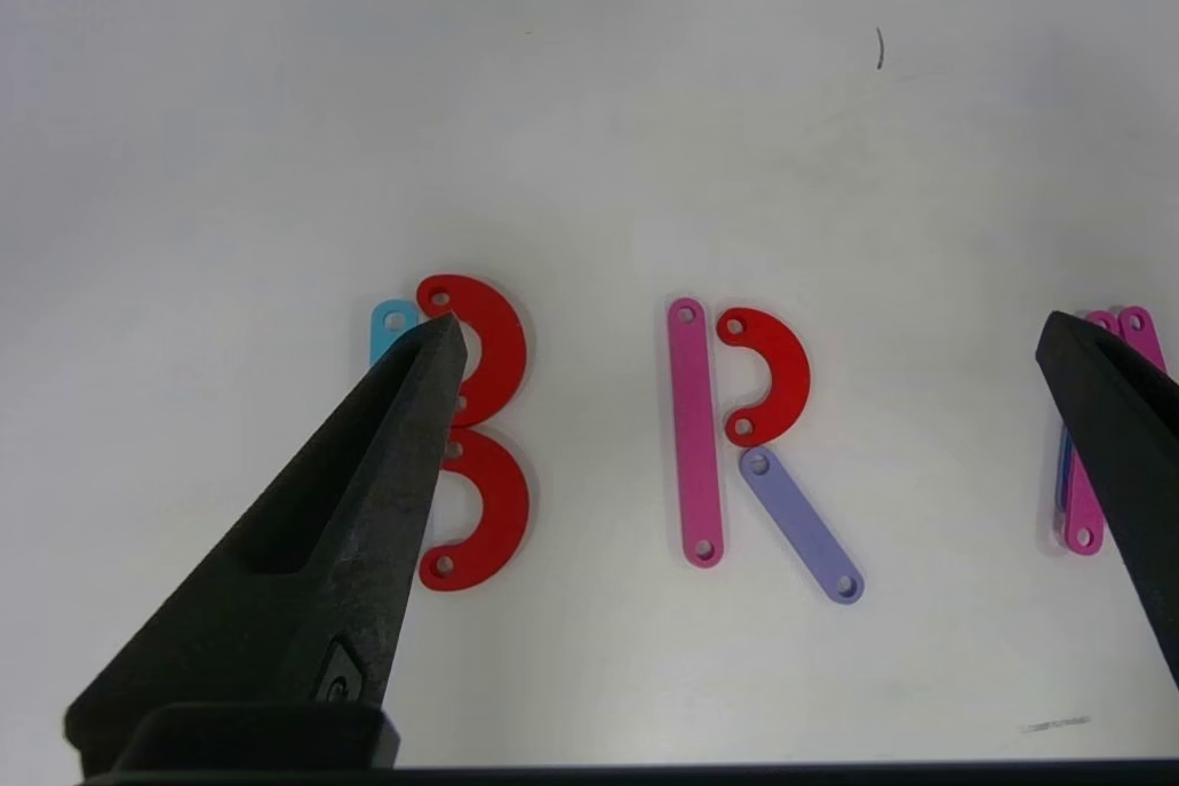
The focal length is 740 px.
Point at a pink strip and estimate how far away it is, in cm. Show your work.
Location: (700, 507)
Edge pixels: (686, 297), (704, 567)
Span in pixels = √((704 − 686)² + (567 − 297)²) = 271 px
Physical span ≈ 13.0 cm
Distance = focal length × physical span / span in pixels = 740 × 13.0 / 271 = 35.5 cm
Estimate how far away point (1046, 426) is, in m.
0.390
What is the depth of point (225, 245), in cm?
34.1
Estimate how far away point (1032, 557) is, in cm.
37.4
